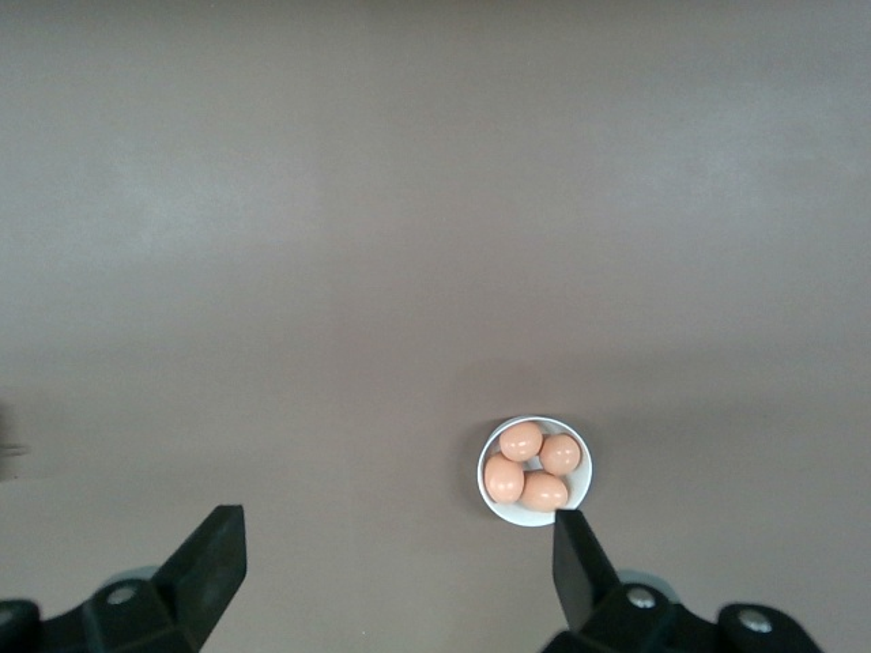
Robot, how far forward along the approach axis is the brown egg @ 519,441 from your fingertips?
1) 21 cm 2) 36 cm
2)
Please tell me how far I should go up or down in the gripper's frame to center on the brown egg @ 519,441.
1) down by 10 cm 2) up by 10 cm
1)
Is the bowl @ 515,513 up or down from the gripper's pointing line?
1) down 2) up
1)
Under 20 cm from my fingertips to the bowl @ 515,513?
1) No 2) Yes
1)
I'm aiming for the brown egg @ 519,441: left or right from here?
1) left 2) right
2)
